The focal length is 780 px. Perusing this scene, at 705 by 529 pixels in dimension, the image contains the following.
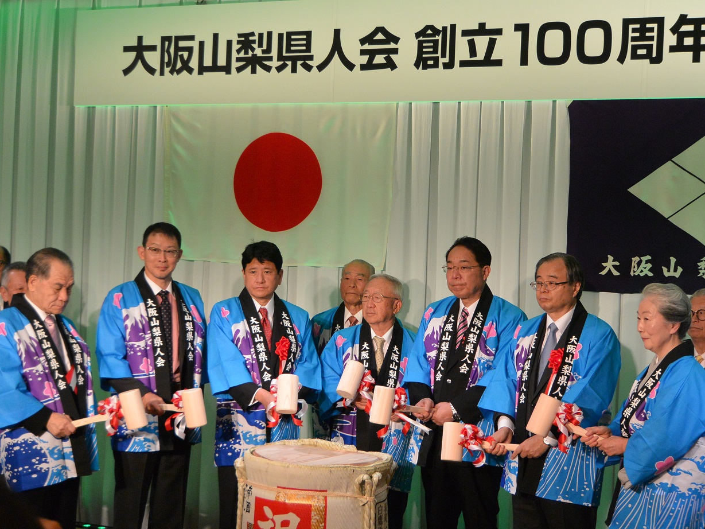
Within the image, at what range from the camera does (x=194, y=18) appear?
4.39 metres

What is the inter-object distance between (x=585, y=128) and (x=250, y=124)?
5.97ft

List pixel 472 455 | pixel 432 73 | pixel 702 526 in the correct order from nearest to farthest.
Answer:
pixel 702 526 < pixel 472 455 < pixel 432 73

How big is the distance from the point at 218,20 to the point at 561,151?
6.60ft

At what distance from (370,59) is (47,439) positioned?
8.12 feet

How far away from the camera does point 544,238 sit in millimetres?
4043

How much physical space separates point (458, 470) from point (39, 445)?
5.34ft

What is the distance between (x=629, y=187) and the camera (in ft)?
12.7

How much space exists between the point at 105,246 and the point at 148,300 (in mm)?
1384

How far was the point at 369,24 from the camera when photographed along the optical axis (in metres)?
4.14

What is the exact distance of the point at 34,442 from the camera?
2.78m

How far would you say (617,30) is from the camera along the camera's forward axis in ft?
12.6

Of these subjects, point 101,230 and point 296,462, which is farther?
point 101,230

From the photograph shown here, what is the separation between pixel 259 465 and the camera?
2599 mm

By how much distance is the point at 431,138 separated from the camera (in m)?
4.19

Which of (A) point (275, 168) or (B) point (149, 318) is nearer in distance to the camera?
(B) point (149, 318)

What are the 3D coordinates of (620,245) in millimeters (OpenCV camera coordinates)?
(1336, -96, 3887)

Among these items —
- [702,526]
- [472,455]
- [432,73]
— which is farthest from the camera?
[432,73]

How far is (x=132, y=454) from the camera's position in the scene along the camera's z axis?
3.22 metres

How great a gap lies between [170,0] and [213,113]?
716 millimetres

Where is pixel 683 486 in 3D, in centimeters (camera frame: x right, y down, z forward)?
(101, 67, 237)

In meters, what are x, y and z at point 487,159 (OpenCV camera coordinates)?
(0.72, -0.56, 4.12)

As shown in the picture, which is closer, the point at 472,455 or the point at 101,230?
the point at 472,455
